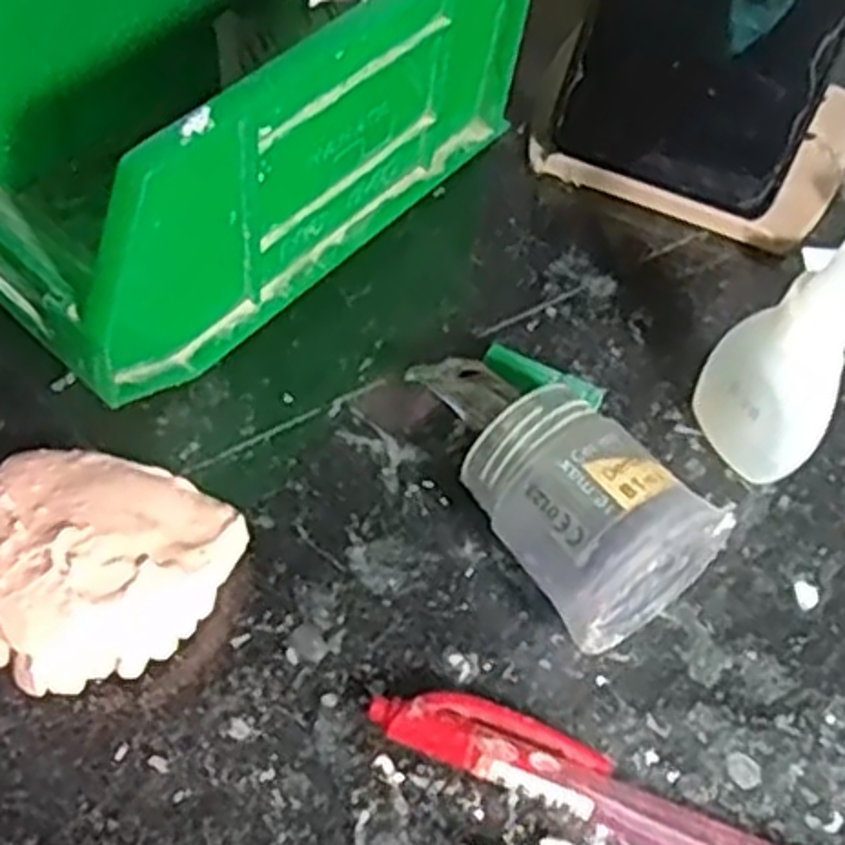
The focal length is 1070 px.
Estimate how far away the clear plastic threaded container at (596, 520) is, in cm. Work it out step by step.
Edge pixels: (492, 419), (674, 600)
Physical span: about 6.2 cm
Span in the image = sqrt((674 - 492)^2 + (600 - 419)^2) = 257 px
Distance from the camera = focal length * physical span / span in the image = 1070 * 6.2 / 257 = 25.8 cm
